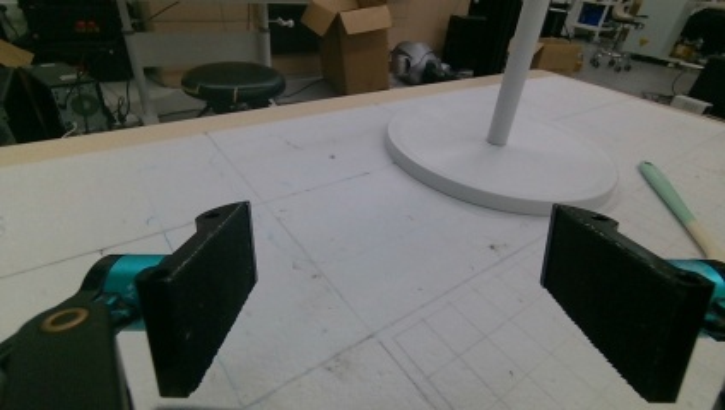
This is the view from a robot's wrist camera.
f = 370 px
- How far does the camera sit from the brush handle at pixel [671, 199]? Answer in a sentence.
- The camera is separated from the brush handle at pixel [671, 199] by 299 millimeters.
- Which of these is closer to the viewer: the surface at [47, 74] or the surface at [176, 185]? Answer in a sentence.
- Checking the surface at [47, 74] against the surface at [176, 185], the one with less depth is the surface at [176, 185].
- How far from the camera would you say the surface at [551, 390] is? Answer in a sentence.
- Along the camera's viewing axis, the surface at [551, 390] is 160 millimeters out.
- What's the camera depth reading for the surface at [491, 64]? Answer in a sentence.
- From the viewpoint of this photo, the surface at [491, 64] is 1434 millimeters away.
